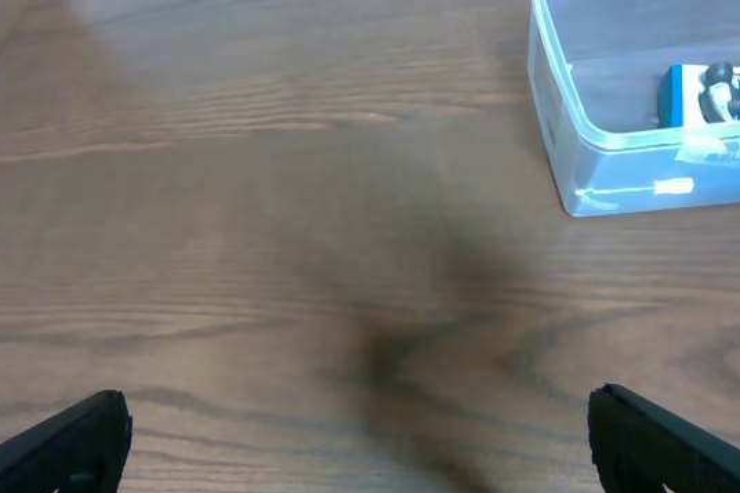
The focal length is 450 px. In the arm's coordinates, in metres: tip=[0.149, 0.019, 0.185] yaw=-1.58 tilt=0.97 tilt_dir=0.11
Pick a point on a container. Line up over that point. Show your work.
Container: at (608, 43)
Where the gripper would land: (425, 461)
Offset right in the image ≈ 0.173 m
Offset up in the image ≈ 0.321 m
Image right, in the arm's axes = (cos(yaw), sin(yaw)) = (cos(-1.58), sin(-1.58)) = (-0.009, -1.000)
Image up, in the arm's axes = (-sin(yaw), cos(yaw)) = (1.000, -0.009)
Move = offset right × image right + offset up × image up = 0.173 × (-0.009, -1.000) + 0.321 × (1.000, -0.009) = (0.319, -0.176) m
Target = tip + move = (0.149, 0.019) + (0.319, -0.176) = (0.468, -0.157) m
Length of the move = √(0.319² + (-0.176)²) = 0.364 m
Lined up before moving (within 0.02 m)? 0.364 ≥ 0.02, so no
